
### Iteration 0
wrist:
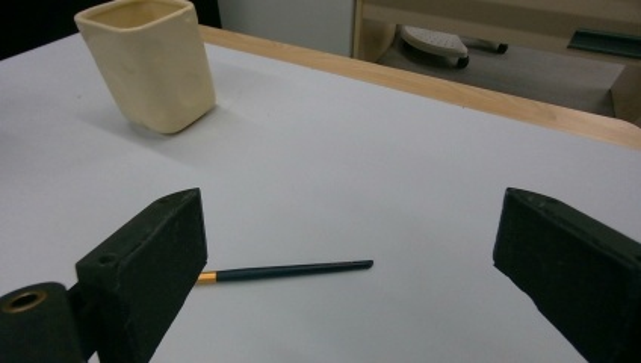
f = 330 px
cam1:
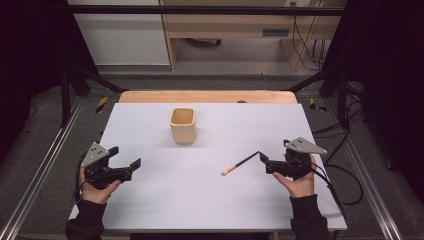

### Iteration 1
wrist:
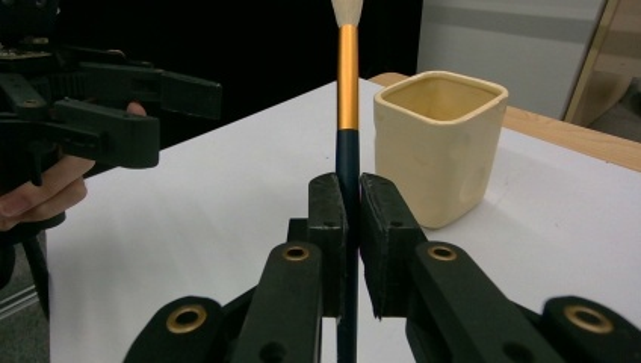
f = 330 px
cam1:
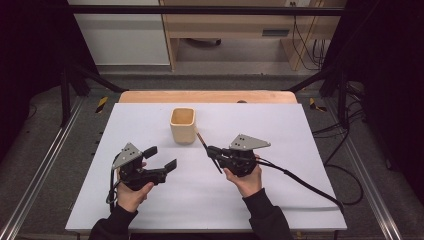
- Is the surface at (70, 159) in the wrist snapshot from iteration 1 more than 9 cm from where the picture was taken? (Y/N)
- Y
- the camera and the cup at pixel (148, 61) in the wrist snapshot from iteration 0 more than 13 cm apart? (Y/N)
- Y
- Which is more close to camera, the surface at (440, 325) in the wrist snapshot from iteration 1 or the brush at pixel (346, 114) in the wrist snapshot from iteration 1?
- The surface at (440, 325) in the wrist snapshot from iteration 1
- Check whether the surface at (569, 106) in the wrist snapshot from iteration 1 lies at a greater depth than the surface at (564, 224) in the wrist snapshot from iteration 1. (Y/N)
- Y
